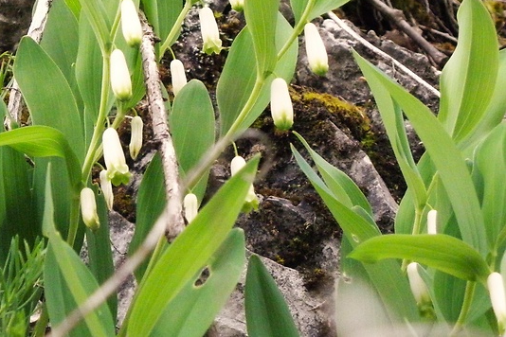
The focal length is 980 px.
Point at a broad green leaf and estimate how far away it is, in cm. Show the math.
Pixel: (439, 157)
Endpoints: (355, 53), (486, 250)
Span in the image = sqrt((486 - 355)^2 + (250 - 53)^2) = 237 px
Actual span ≈ 7.7 cm
Distance from the camera = focal length * actual span / span in the image = 980 * 7.7 / 237 = 31.8 cm
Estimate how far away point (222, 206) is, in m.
0.276
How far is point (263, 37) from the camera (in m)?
0.341
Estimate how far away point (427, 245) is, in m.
0.310
